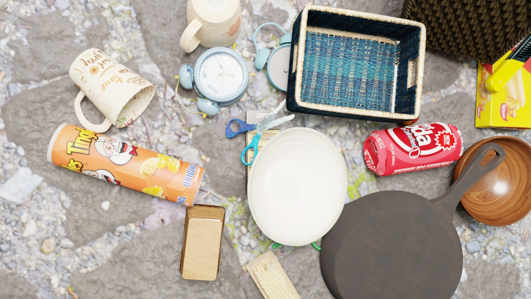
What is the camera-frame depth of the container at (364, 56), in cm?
56.5
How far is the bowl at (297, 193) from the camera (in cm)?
58.9
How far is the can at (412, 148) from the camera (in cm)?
62.2
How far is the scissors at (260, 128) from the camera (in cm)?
57.6
